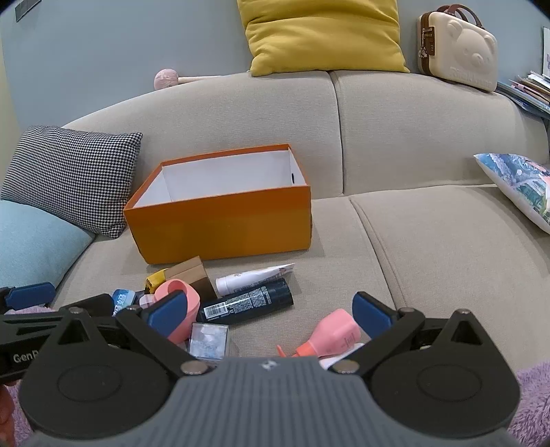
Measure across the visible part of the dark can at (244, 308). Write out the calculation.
Actual size ≈ 3.6 cm
Edges: (239, 292), (248, 320)
Apparent size = √((248 - 239)² + (320 - 292)²) = 29 px
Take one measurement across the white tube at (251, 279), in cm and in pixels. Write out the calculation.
Actual size ≈ 9.9 cm
Edges: (216, 288), (292, 269)
Apparent size = √((292 - 216)² + (288 - 269)²) = 78 px
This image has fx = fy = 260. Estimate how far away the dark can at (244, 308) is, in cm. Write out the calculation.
Distance = focal length × actual size / apparent size = 260 × 3.6 / 29 = 32.3 cm
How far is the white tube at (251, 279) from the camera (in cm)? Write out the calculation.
Distance = focal length × actual size / apparent size = 260 × 9.9 / 78 = 33.0 cm
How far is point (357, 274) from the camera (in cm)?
35.3
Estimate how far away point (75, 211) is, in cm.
43.6
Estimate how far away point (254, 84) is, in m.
0.477
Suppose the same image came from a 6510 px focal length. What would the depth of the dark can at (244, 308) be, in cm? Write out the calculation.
Distance = focal length × actual size / apparent size = 6510 × 3.6 / 29 = 808.1 cm
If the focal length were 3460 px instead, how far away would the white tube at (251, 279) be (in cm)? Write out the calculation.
Distance = focal length × actual size / apparent size = 3460 × 9.9 / 78 = 439.2 cm
